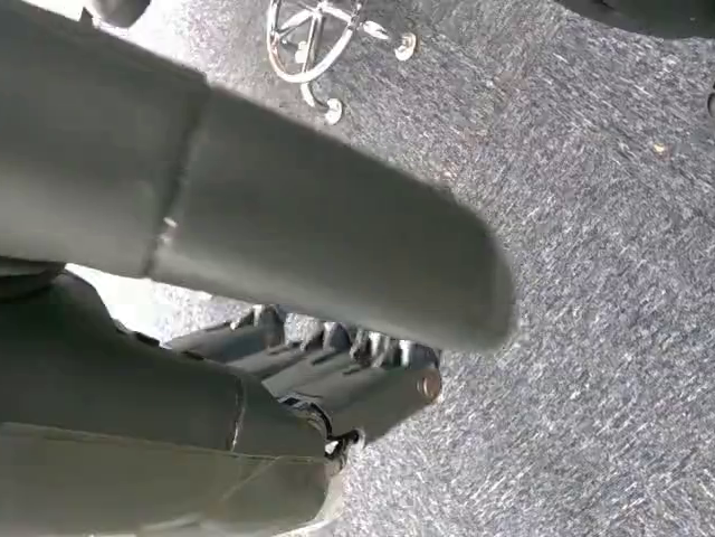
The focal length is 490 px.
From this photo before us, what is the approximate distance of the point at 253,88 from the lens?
51.89 inches

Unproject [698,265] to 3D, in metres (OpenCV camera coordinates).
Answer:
(0.413, -0.003, 0.551)

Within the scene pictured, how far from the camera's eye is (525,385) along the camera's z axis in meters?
0.708

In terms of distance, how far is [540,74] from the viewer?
704 mm

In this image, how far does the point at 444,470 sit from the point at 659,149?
0.585 m

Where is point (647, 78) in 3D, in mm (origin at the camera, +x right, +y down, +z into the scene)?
(375, -245, 595)

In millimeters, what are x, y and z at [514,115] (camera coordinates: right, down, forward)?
(244, -237, 734)

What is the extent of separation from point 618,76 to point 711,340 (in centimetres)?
36.0

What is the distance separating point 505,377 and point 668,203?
0.337 metres

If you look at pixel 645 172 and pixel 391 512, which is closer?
pixel 645 172

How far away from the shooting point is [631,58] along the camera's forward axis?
1.996 feet

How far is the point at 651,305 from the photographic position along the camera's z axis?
0.587 meters

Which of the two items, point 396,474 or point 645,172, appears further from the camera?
point 396,474

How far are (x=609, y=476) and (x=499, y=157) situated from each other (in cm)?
48.6

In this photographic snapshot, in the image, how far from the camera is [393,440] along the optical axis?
883mm

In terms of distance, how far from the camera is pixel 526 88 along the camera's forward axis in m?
0.720

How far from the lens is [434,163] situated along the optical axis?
0.845 meters

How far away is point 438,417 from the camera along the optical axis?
817mm

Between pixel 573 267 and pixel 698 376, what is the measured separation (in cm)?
20.3

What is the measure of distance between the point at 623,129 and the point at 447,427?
0.530m
